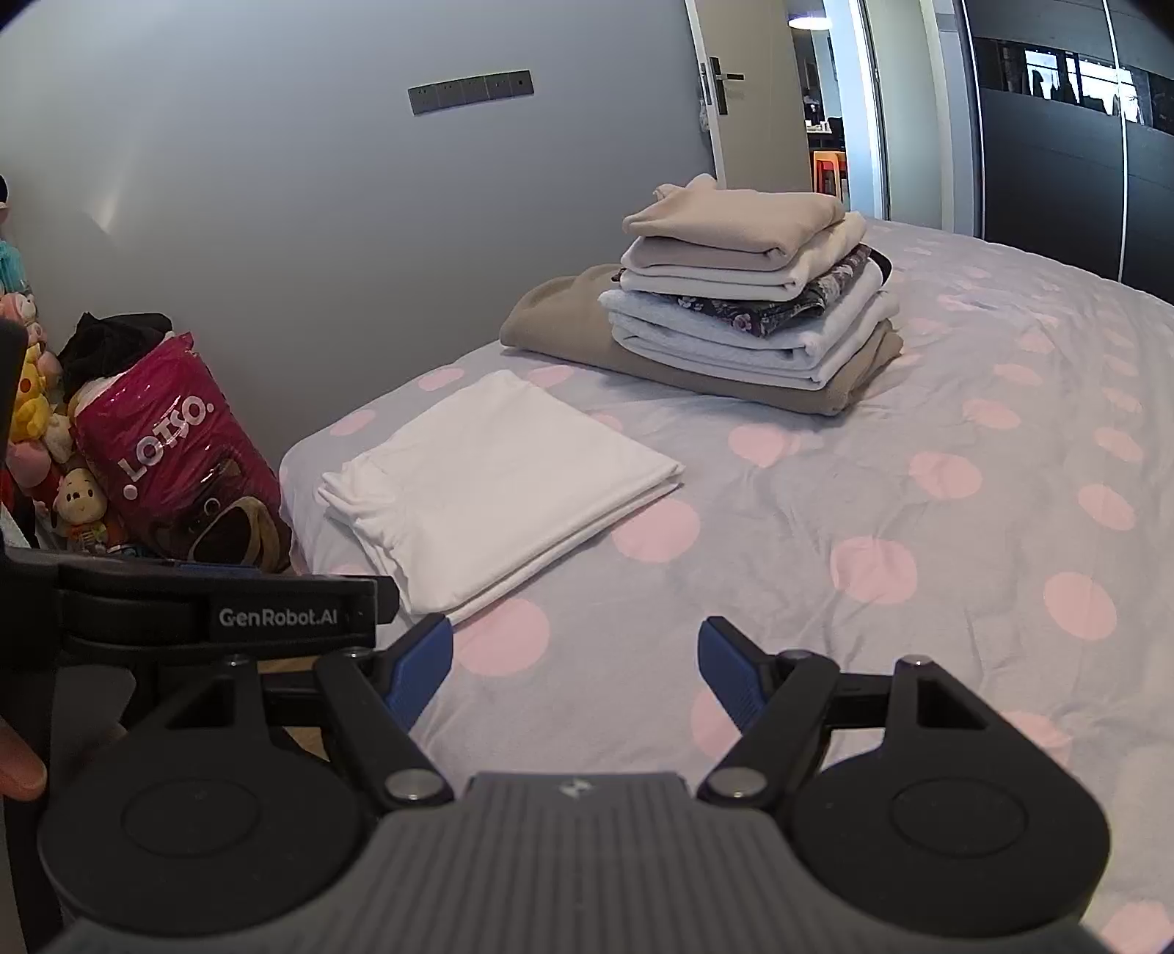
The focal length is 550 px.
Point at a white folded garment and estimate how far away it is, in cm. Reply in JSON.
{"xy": [500, 478], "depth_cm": 50.2}
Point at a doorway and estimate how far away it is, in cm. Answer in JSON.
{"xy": [822, 111], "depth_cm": 283.4}
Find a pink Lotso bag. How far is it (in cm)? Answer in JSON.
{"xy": [177, 456], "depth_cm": 97.8}
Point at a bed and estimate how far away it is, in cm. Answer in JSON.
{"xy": [918, 456], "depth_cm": 44.0}
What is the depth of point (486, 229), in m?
1.501
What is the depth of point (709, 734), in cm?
28.6
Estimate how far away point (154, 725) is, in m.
0.057
